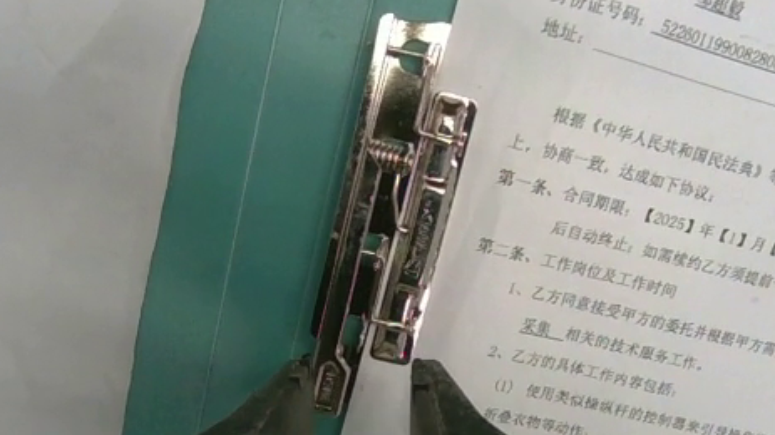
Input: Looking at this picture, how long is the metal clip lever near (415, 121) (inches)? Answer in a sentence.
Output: In the real world, the longest dimension of the metal clip lever near (415, 121) is about 3.3 in.
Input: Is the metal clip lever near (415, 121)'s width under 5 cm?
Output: Yes
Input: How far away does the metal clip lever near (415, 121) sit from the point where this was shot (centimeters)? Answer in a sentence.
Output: Relative to the camera, the metal clip lever near (415, 121) sits at a depth of 17.9 cm.
